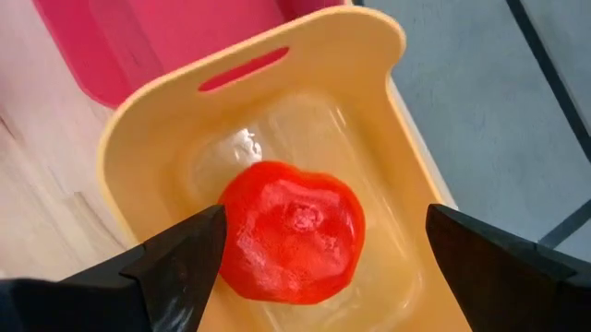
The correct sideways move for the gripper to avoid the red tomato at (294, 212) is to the right.
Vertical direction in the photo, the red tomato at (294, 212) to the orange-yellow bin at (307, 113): up.
